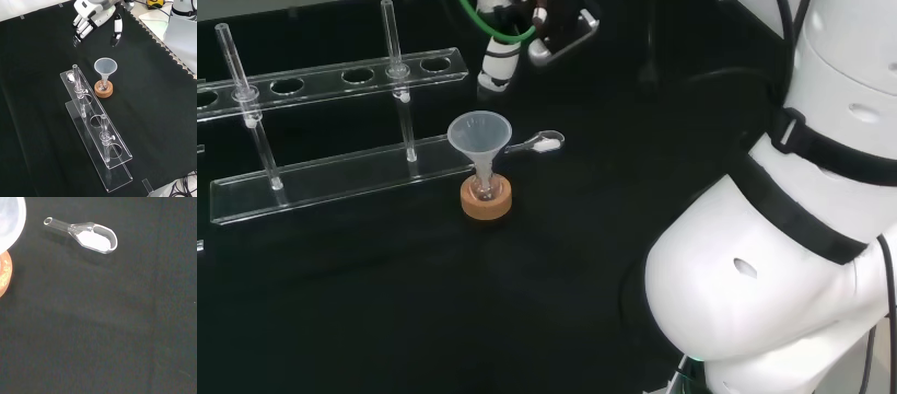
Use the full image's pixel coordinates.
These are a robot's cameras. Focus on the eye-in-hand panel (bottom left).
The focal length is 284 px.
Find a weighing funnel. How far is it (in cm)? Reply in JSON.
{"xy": [90, 236], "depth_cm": 40.0}
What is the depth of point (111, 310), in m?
0.381
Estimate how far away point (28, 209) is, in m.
0.400
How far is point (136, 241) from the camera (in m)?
0.435
